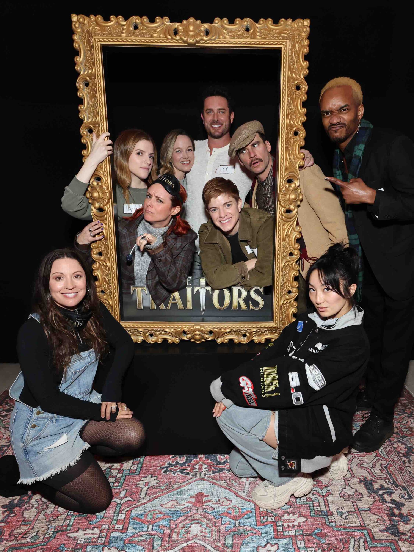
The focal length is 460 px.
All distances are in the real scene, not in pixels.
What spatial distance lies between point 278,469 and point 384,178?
1723mm

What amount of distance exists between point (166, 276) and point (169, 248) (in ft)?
0.55

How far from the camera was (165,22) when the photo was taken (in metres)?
2.51

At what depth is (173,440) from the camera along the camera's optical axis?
296 cm

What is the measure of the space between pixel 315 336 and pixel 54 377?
4.57 feet

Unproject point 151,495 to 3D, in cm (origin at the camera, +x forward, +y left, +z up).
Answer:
(261, 31, -123)

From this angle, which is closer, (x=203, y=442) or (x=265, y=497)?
(x=265, y=497)

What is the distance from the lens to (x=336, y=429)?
2363 mm

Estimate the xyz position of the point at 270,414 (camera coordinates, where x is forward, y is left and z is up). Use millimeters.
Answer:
(2449, -336, -728)

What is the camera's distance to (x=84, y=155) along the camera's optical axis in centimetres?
265

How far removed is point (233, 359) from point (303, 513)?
0.90 m

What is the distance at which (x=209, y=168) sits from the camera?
279 centimetres

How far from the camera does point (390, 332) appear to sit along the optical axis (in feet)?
9.47

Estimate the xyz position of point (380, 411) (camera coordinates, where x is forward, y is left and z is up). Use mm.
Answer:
(3008, -1123, -879)

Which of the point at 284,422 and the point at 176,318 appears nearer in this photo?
the point at 284,422

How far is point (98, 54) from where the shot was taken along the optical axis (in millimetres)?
2547

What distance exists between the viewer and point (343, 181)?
271 cm

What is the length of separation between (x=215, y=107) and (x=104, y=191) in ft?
2.70

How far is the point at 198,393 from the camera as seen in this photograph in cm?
285

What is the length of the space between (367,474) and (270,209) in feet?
5.51
